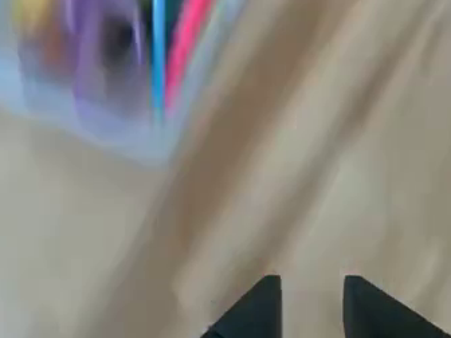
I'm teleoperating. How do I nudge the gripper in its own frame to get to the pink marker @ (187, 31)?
2.7 in to the left, 3.0 in up, 8.2 in forward
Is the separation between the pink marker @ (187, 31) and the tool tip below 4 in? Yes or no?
no
